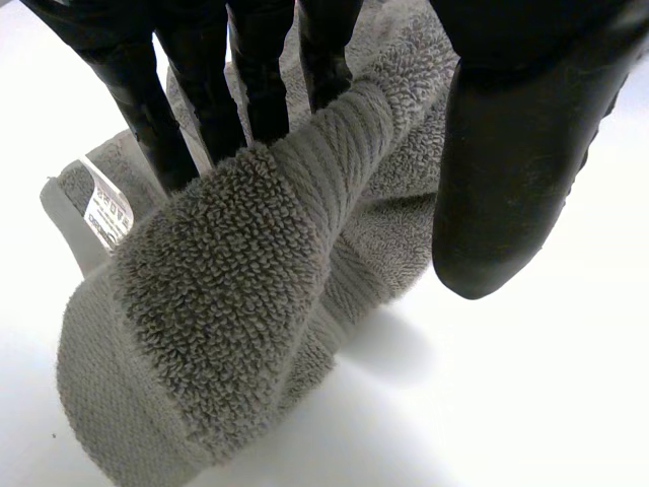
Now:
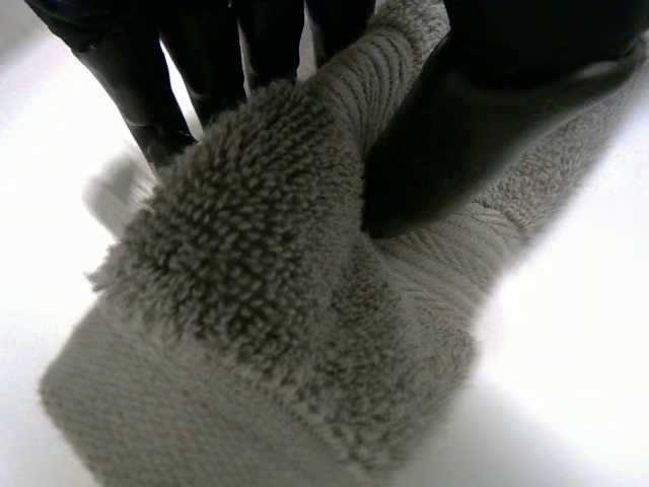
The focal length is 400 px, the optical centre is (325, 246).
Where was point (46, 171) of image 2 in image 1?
out of view
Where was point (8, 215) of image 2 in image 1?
out of view
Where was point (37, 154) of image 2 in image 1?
out of view
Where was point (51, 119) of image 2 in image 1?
out of view
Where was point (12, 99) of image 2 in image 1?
out of view
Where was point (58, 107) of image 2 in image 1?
out of view
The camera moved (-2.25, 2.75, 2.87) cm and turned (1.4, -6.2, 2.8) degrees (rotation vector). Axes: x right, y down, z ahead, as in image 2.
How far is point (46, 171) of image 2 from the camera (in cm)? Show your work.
In image 1: out of view, so can't triangulate
Depth ≈ 31.5 cm
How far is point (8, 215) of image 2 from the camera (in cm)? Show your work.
In image 1: out of view, so can't triangulate
Depth ≈ 29.5 cm
